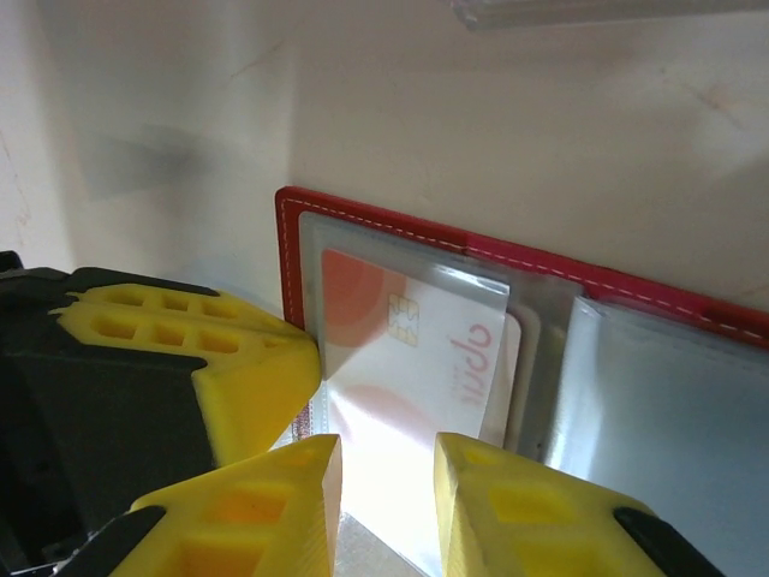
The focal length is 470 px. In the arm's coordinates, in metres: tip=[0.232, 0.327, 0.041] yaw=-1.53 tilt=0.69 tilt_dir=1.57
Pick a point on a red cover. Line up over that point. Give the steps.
Red cover: at (740, 323)
Going straight down, the gripper lands at: (445, 406)
Error right in the image ≈ 0.046 m
Error up in the image ≈ 0.035 m
Image right, in the arm's axes = (cos(yaw), sin(yaw)) = (cos(-1.53), sin(-1.53)) = (0.041, -0.999)
Image up, in the arm's axes = (-sin(yaw), cos(yaw)) = (0.999, 0.041)
Move = error right · image right + error up · image up = 0.046 · (0.041, -0.999) + 0.035 · (0.999, 0.041) = (0.037, -0.045) m
Target = tip + move = (0.232, 0.327) + (0.037, -0.045) = (0.269, 0.282) m
Length of the move = √(0.037² + (-0.045)²) = 0.058 m
Lined up before moving (within 0.02 m)? 0.058 ≥ 0.02, so no
